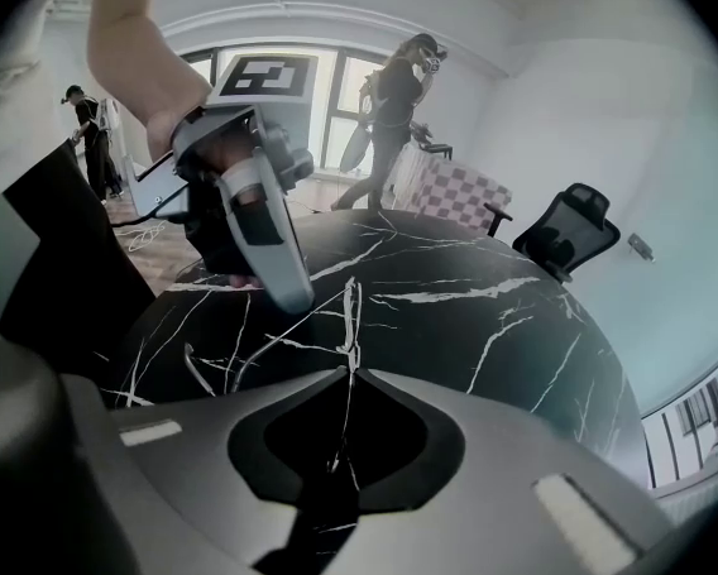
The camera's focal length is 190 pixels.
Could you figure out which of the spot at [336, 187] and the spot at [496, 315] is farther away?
the spot at [336, 187]

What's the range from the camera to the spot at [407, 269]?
approx. 24.1 cm

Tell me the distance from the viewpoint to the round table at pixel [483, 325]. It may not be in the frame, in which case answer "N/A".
approx. 20.1 cm

